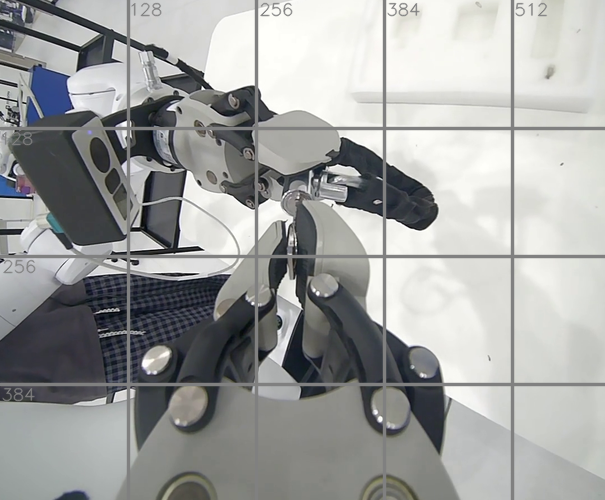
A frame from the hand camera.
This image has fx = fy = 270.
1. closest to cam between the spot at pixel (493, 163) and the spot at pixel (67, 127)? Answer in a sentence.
Looking at the spot at pixel (493, 163) and the spot at pixel (67, 127), the camera sits closer to the spot at pixel (67, 127).
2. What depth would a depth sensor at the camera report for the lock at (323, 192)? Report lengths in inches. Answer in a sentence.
The z-distance from the camera to the lock at (323, 192) is 6.2 in.
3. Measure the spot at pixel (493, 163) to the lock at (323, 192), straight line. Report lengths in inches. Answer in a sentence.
Between the spot at pixel (493, 163) and the lock at (323, 192), the distance is 12.3 in.
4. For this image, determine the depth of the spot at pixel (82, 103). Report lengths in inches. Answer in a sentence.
The z-distance from the camera to the spot at pixel (82, 103) is 9.0 in.
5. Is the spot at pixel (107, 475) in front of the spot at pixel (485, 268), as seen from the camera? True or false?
true
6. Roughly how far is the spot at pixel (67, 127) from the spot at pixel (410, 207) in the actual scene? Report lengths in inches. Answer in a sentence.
Going straight from the spot at pixel (67, 127) to the spot at pixel (410, 207) covers 7.7 in.
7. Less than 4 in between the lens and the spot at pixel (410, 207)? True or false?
false
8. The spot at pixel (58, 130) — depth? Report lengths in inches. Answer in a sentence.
From where the picture was taken, the spot at pixel (58, 130) is about 4.3 in away.
